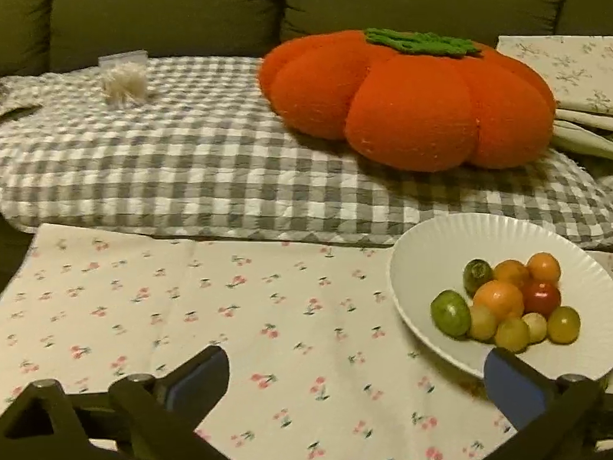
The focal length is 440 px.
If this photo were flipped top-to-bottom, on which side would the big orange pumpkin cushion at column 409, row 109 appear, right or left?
right
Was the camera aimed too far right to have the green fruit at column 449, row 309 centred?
no
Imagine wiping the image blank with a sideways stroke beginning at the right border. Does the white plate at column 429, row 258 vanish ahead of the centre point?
yes
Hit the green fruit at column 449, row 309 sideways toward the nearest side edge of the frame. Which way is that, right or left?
right
